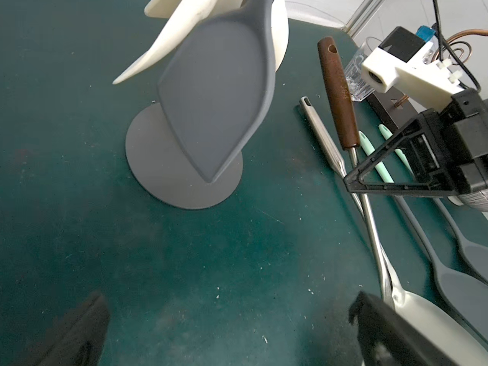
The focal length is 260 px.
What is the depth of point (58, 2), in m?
0.336
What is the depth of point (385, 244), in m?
0.357
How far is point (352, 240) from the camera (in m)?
0.335
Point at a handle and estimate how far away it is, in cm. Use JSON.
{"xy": [333, 77], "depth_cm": 27.1}
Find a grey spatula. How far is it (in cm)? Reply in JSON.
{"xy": [216, 83], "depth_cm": 16.2}
